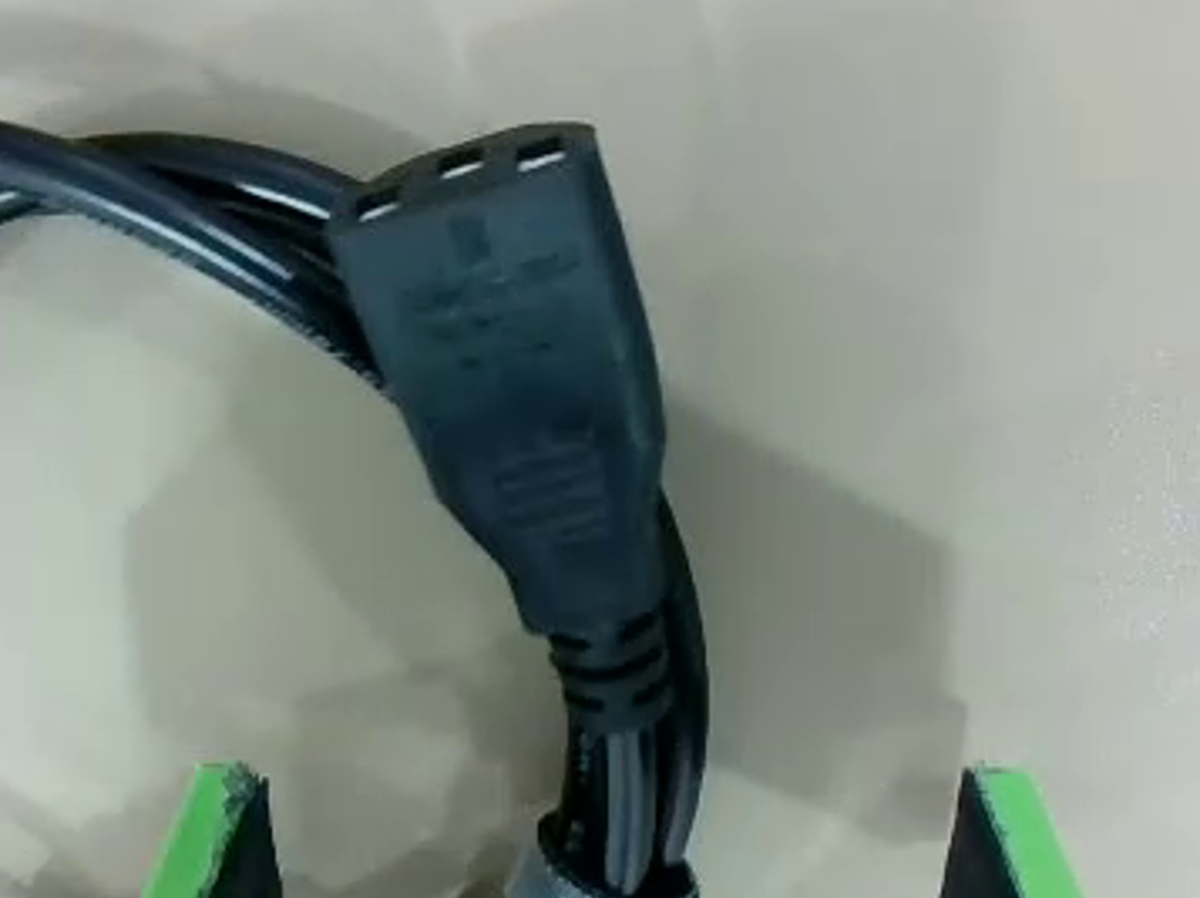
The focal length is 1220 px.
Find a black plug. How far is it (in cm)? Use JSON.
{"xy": [485, 257], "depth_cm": 9.5}
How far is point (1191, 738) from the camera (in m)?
0.15
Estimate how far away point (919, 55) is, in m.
0.12
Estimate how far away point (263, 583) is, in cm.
14.1
